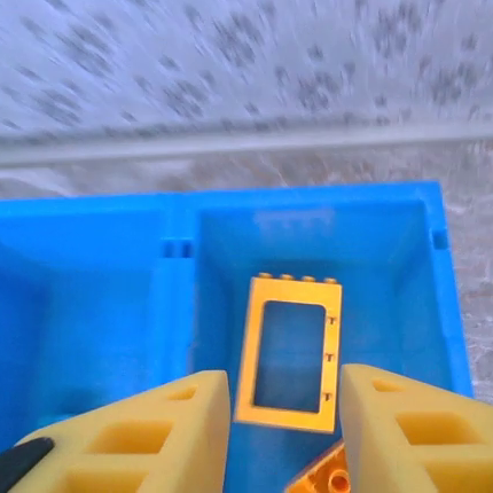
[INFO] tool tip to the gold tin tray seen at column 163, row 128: No gold tin tray in view
[INFO] tray position in the image: column 48, row 209
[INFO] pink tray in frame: 0
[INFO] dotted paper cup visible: 0
